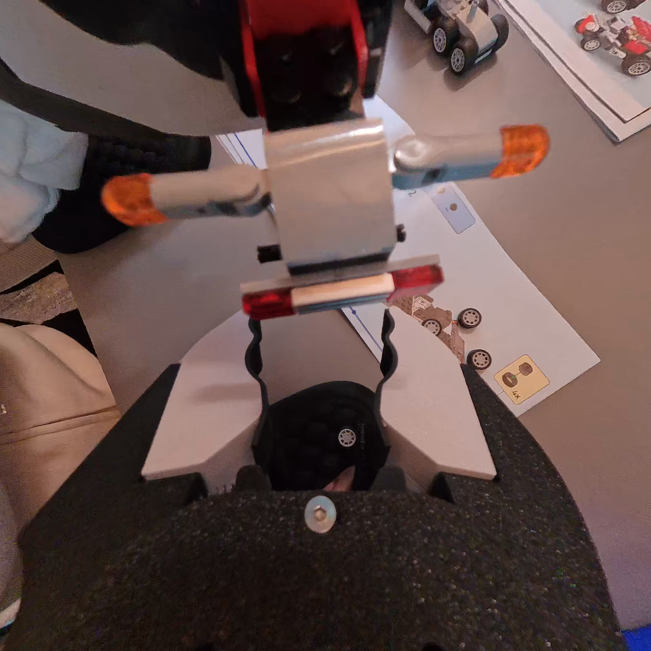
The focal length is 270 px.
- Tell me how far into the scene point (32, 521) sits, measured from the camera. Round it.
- Approximately 19 centimetres.
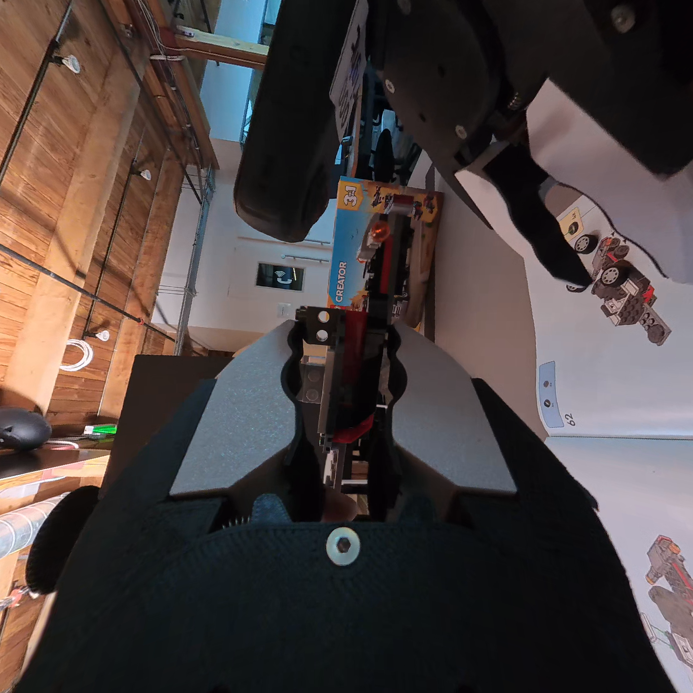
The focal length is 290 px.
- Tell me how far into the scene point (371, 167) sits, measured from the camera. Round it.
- Approximately 277 centimetres.
